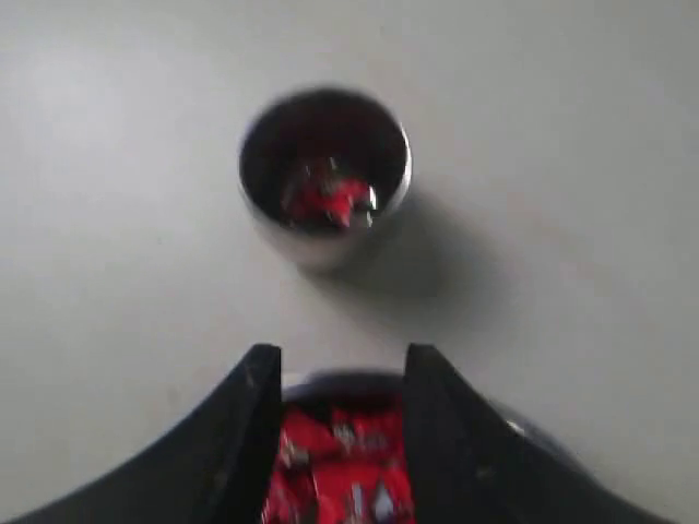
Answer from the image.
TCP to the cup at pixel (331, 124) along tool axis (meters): 0.127
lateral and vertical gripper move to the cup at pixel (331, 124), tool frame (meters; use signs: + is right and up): [-0.005, 0.038]
